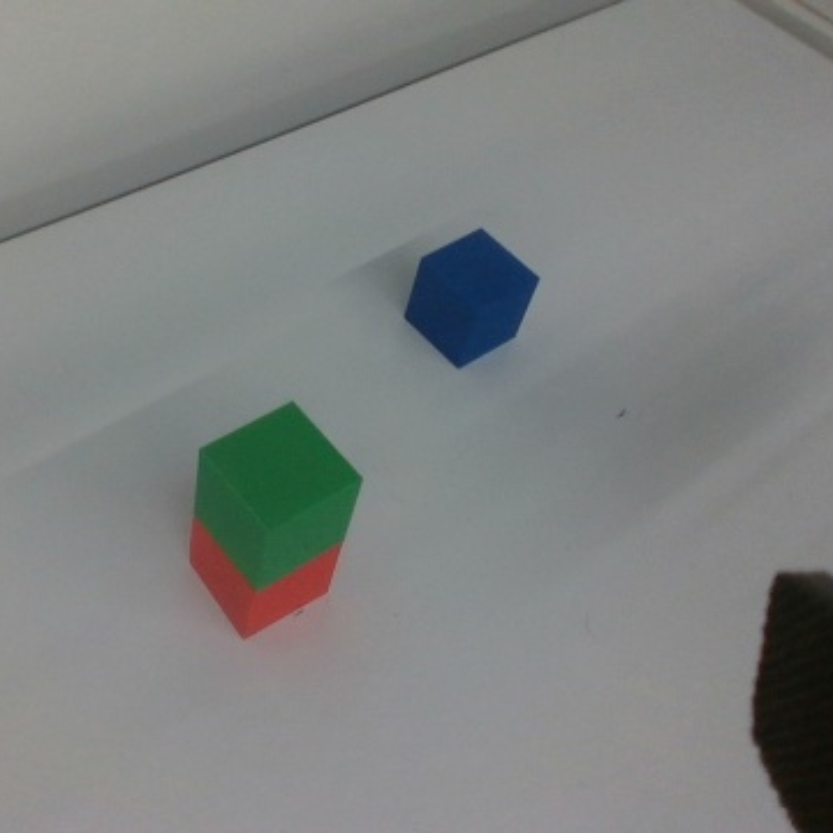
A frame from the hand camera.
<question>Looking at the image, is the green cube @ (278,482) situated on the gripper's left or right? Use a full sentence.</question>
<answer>With respect to the fingers, the green cube @ (278,482) is located on the left.</answer>
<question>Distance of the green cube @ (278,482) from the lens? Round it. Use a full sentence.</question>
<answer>The range from the camera to the green cube @ (278,482) is 17in.</answer>
